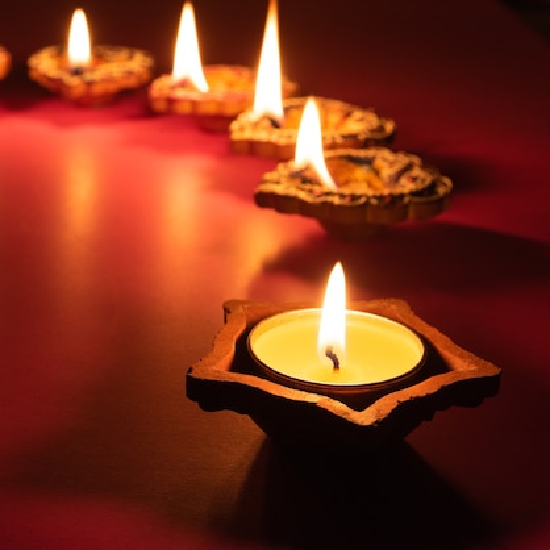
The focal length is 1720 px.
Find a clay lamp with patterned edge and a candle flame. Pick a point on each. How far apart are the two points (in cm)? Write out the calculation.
Clay lamp with patterned edge: at (323, 399), depth ≈ 34.4 cm
Candle flame: at (333, 319), depth ≈ 37.7 cm
Gap across the image ≈ 1.6 cm
Depth gap = 37.7 − 34.4 = 3.3 cm
Distance = √(gap across the image² + depth gap²) = √(1.6² + 3.3²) = 3.7 cm
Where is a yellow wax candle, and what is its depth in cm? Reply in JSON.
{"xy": [362, 349], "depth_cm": 38.8}
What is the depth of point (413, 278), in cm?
45.7
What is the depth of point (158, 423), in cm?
38.6
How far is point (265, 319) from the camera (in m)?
0.382
